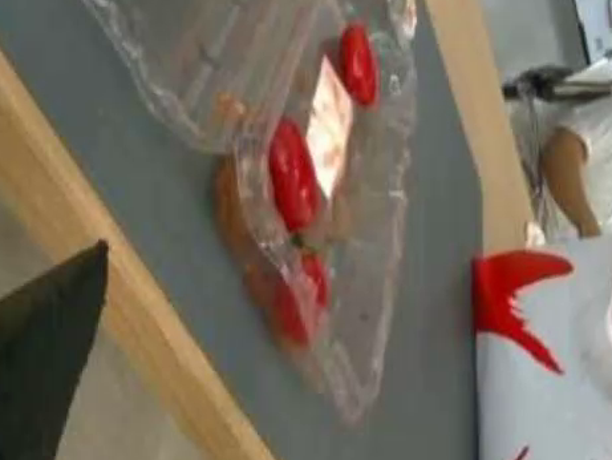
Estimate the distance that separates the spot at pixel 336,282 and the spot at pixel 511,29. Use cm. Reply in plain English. Roughly 347.3 centimeters.
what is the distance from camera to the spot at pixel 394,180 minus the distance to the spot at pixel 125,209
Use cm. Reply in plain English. It's 12.4 centimeters farther away.
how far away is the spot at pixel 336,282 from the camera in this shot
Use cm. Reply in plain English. Roughly 28.6 centimeters.
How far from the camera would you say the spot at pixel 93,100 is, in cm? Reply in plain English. Estimated at 18.7 centimeters.
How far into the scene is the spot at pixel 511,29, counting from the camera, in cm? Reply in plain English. I'd estimate 348.3 centimeters.
